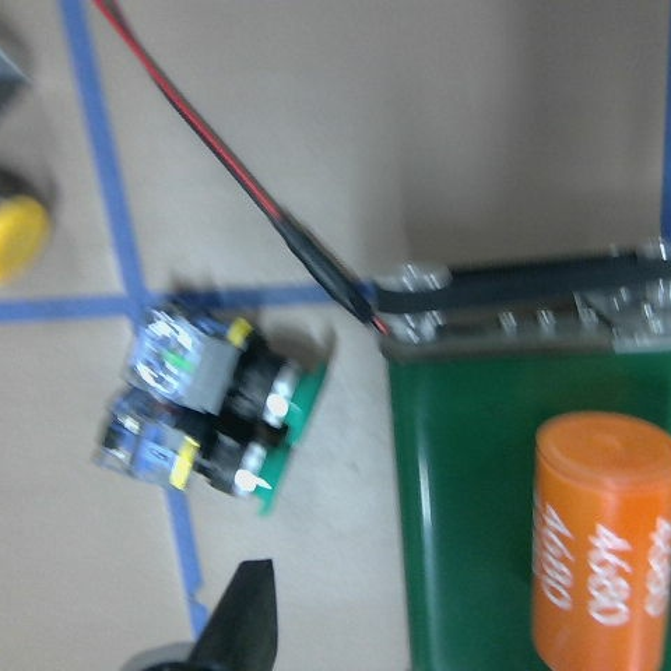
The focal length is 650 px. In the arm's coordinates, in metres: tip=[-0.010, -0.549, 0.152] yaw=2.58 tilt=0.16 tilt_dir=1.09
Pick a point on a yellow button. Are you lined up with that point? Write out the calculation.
Yellow button: pixel (14, 236)
Going straight down, the gripper lands at: (447, 431)
Gap right in the image ≈ -0.182 m
Gap up in the image ≈ 0.069 m
Image right, in the arm's axes = (cos(yaw), sin(yaw)) = (cos(2.58), sin(2.58)) = (-0.846, 0.533)
Image up, in the arm's axes = (-sin(yaw), cos(yaw)) = (-0.533, -0.846)
Move = gap right * image right + gap up * image up = -0.182 * (-0.846, 0.533) + 0.069 * (-0.533, -0.846) = (0.117, -0.155) m
Target = tip + move = (-0.010, -0.549) + (0.117, -0.155) = (0.107, -0.704) m
Length of the move = sqrt(0.117^2 + (-0.155)^2) = 0.194 m
Lined up (within 0.02 m)? 0.194 >= 0.02, so no
